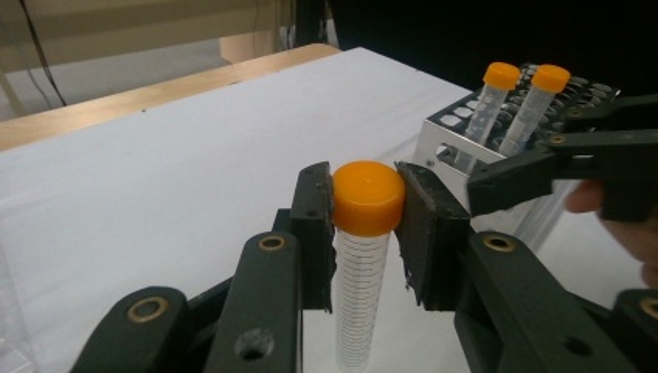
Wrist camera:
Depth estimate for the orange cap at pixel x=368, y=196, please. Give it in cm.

8.6 centimeters.

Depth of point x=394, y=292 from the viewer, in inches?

9.3 inches.

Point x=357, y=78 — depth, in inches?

20.1 inches.

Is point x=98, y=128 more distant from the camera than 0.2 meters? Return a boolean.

True

